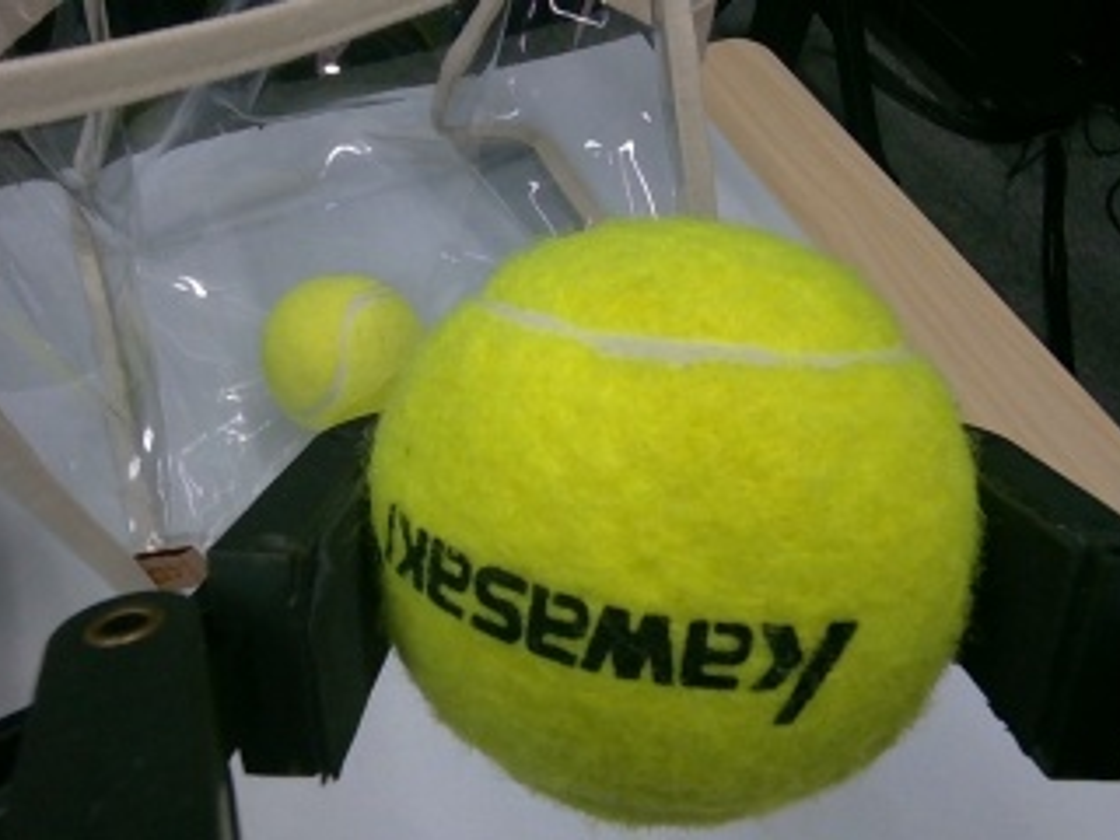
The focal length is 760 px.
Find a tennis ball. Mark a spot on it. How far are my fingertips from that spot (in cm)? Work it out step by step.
Where the fingertips would meet: pixel (650, 463), depth ≈ 11.2 cm
Tennis ball: pixel (677, 498), depth ≈ 6.2 cm
Forward = object depth - fingertip depth = 6.2 - 11.2 = -5.0 cm
Right of the fingertips ≈ -0.2 cm
Down from the fingertips ≈ 0.0 cm
Straight-line distance = √(forward² + right² + down²) = √((-5.0)² + (-0.2)² + 0.0²) = 5.0 cm
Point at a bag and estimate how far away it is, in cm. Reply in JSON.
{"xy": [124, 166], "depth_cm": 35.4}
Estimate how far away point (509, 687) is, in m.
0.069
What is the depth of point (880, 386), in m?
0.070
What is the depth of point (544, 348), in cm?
6.9
